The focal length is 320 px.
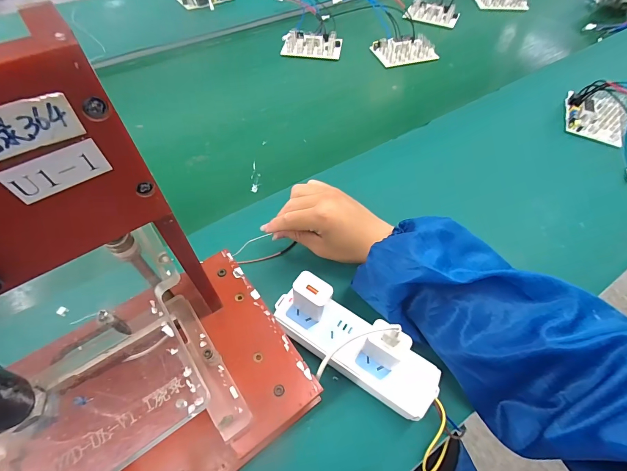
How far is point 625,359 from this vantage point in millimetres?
256

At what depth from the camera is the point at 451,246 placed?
1.044 ft

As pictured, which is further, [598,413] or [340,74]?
[340,74]

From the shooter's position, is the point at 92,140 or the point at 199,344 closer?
the point at 92,140

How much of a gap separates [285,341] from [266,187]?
0.280 m

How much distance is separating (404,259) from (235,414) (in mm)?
189

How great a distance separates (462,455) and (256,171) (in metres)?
0.511

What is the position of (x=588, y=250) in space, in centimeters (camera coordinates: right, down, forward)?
(45.3, 2.4, 52.3)

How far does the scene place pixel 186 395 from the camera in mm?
151

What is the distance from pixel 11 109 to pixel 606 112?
79.4 cm

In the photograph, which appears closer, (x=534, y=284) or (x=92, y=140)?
(x=92, y=140)

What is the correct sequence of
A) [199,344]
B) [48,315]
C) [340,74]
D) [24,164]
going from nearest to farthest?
[24,164]
[199,344]
[48,315]
[340,74]

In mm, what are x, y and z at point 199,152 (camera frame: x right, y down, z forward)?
(-187, -137, 524)

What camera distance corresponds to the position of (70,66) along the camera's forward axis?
0.308ft

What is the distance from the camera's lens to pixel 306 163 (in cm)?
50.8

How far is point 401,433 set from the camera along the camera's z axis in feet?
1.022

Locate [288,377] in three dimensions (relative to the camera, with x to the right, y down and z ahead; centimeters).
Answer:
(-1.9, 10.7, 24.0)

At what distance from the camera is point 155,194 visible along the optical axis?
0.478 feet

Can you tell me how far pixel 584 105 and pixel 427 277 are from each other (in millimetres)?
524

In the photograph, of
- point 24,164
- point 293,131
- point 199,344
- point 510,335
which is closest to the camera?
point 24,164

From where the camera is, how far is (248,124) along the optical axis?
0.571 m

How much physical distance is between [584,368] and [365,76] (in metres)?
0.610

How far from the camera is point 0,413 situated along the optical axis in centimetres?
11.9
